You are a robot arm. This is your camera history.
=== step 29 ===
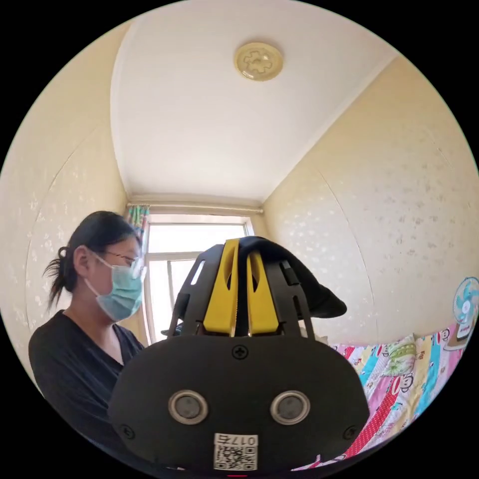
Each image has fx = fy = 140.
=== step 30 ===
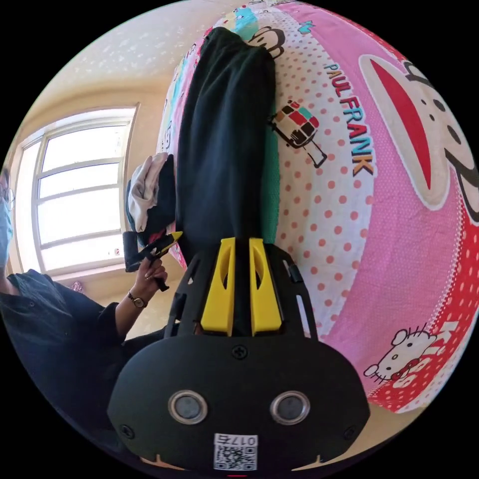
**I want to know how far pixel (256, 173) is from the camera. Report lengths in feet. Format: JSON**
{"answer_ft": 0.4}

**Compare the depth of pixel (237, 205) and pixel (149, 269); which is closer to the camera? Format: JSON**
{"answer": "pixel (237, 205)"}

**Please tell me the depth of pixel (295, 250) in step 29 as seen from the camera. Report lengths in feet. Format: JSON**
{"answer_ft": 5.8}

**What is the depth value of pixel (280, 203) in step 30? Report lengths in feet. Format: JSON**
{"answer_ft": 0.5}

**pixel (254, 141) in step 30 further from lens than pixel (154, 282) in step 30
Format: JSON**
{"answer": false}

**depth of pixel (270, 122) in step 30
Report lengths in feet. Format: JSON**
{"answer_ft": 0.4}

